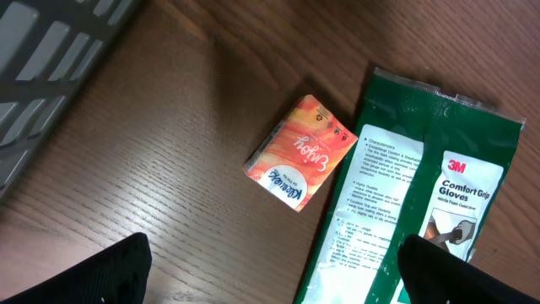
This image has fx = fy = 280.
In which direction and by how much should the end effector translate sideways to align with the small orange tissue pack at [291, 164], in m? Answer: right by 0.015 metres
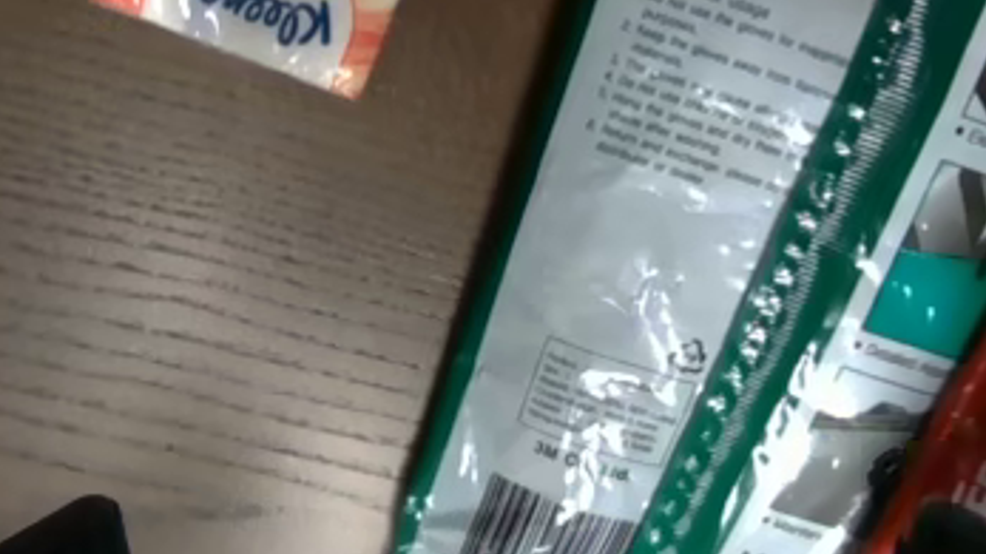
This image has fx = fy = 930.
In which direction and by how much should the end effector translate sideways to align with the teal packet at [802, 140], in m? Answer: right by 0.061 metres
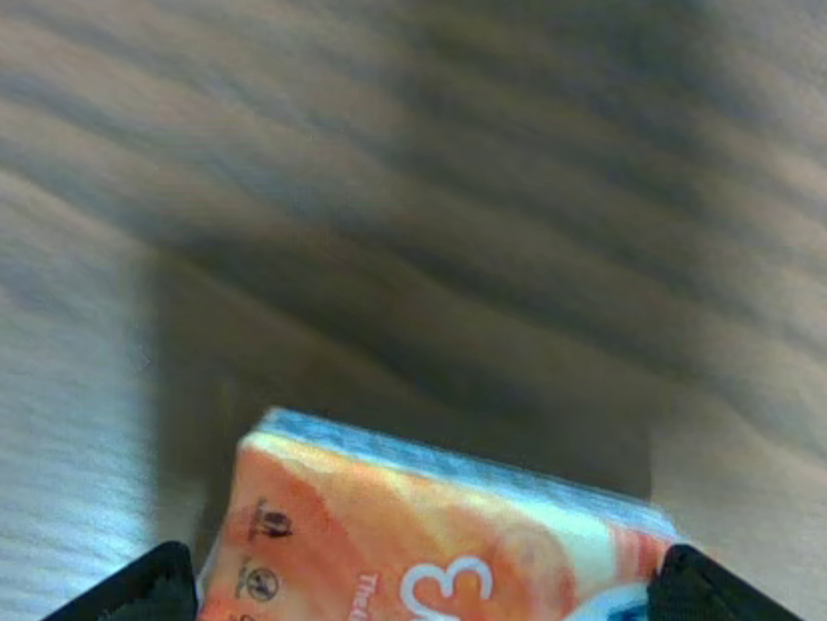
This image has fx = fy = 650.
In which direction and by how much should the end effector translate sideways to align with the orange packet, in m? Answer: right by 0.002 metres
